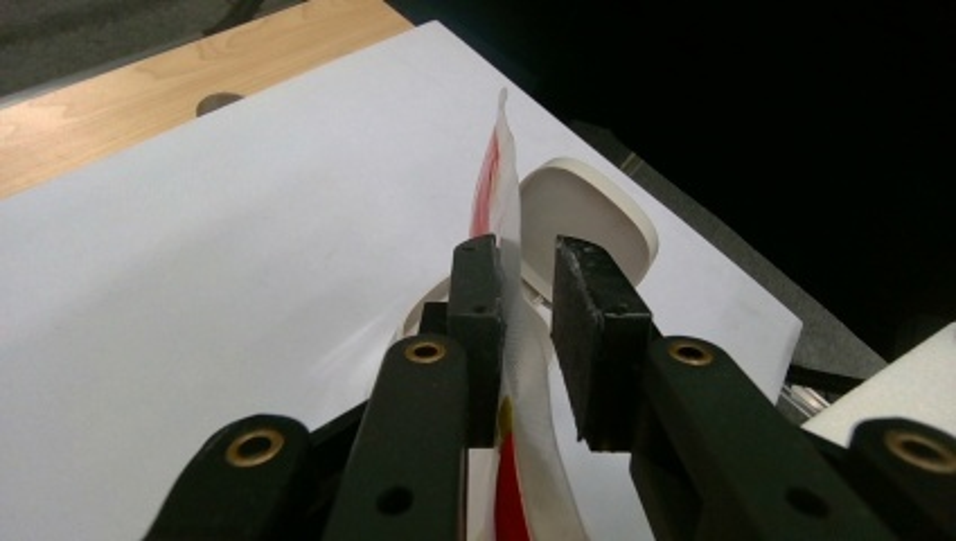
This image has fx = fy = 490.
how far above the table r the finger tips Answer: 22.7 centimetres.
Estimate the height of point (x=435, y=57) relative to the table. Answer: 0.0 centimetres.
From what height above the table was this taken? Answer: 31.6 centimetres.
